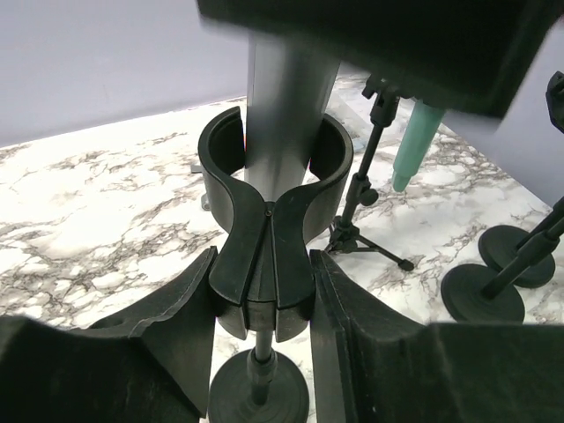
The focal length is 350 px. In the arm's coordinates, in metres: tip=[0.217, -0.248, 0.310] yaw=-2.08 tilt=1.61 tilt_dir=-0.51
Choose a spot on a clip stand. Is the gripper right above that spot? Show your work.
Clip stand: at (345, 237)
Going straight down, the gripper lands at: (269, 259)
Gap right in the picture ≈ 0.113 m
Gap up in the picture ≈ 0.198 m
Picture right, in the arm's axes = (cos(yaw), sin(yaw)) = (cos(-2.08), sin(-2.08)) = (-0.487, -0.873)
Picture up, in the arm's axes = (-sin(yaw), cos(yaw)) = (0.873, -0.487)
Move = gap right × picture right + gap up × picture up = 0.113 × (-0.487, -0.873) + 0.198 × (0.873, -0.487) = (0.118, -0.195) m
Target = tip + move = (0.217, -0.248) + (0.118, -0.195) = (0.335, -0.443) m
Distance to move = √(0.118² + (-0.195)²) = 0.228 m
Lined up (within 0.02 m)? 0.228 ≥ 0.02, so no
